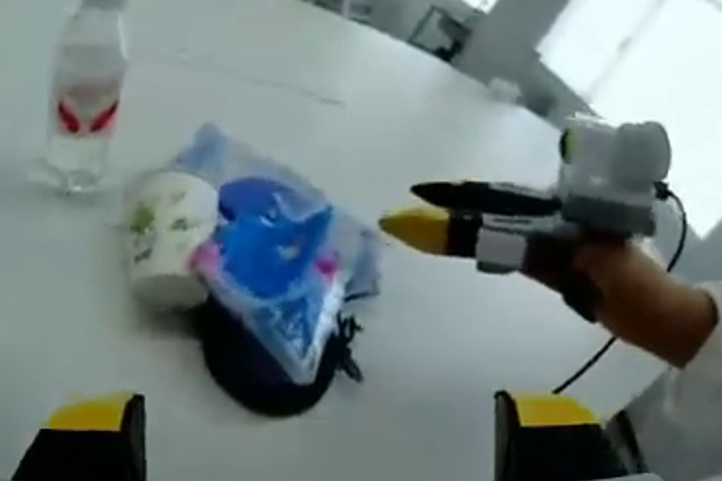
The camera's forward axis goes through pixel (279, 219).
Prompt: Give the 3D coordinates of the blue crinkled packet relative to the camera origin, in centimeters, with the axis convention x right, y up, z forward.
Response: (-1.3, -2.3, 30.2)

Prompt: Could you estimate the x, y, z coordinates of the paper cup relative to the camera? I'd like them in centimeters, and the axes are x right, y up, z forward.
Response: (-8.8, 1.1, 26.0)

